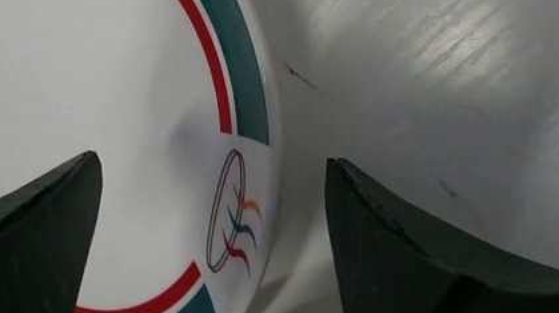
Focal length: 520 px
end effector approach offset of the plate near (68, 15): 0.07 m.
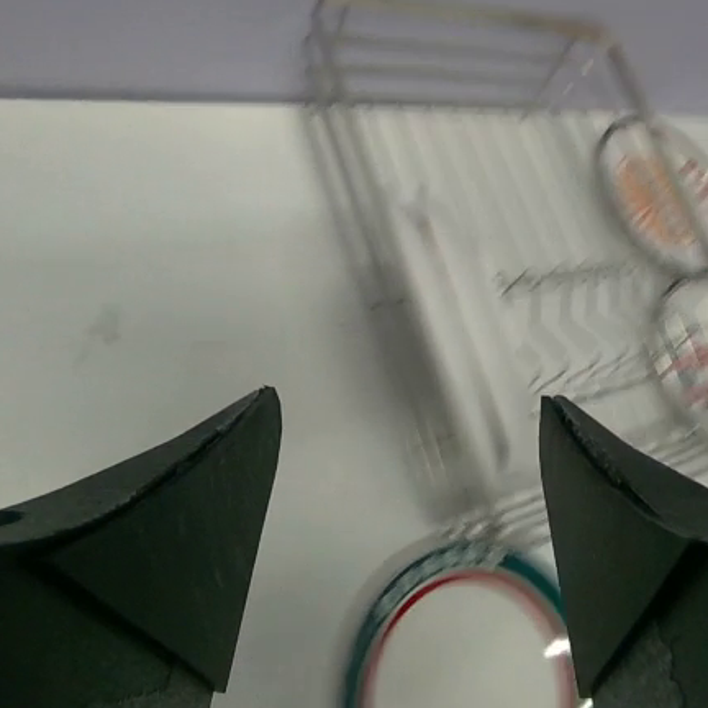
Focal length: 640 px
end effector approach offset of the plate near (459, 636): 0.03 m.
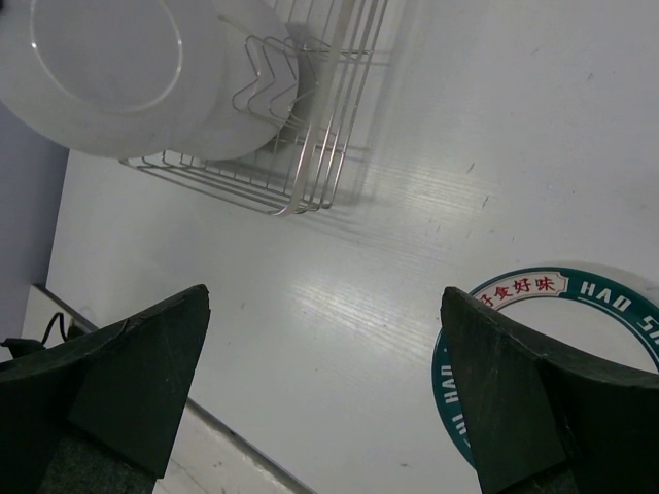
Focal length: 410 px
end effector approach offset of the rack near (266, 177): 0.33 m.
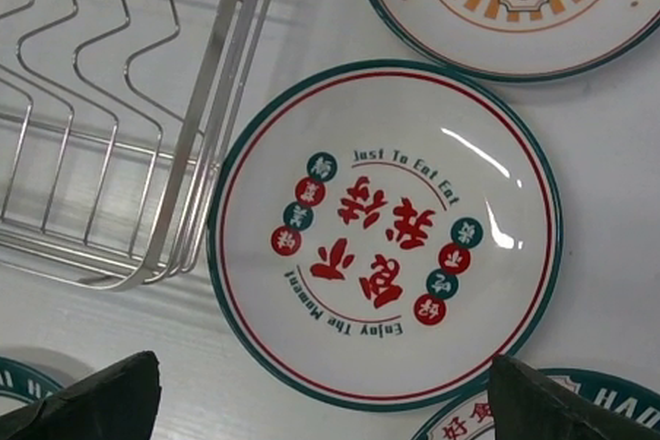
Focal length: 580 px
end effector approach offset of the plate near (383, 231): 0.17 m.
